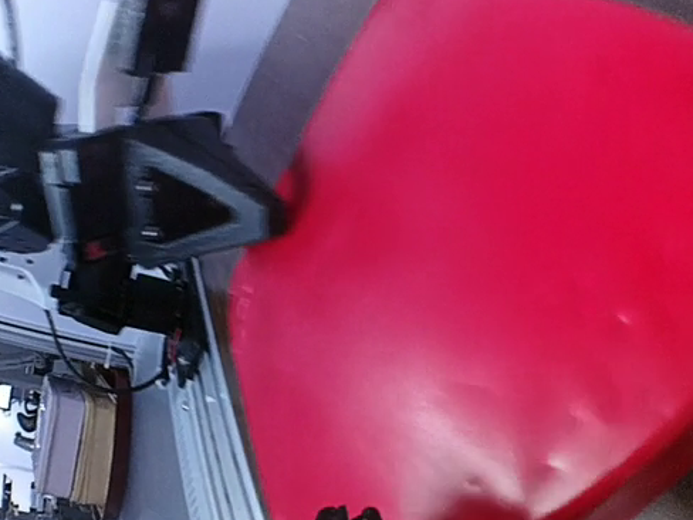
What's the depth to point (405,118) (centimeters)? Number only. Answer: 14.3
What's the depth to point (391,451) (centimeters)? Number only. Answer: 11.2
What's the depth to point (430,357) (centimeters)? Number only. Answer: 11.0
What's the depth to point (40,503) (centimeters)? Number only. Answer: 270.8
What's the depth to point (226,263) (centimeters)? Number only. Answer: 45.9
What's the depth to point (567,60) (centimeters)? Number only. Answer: 9.5
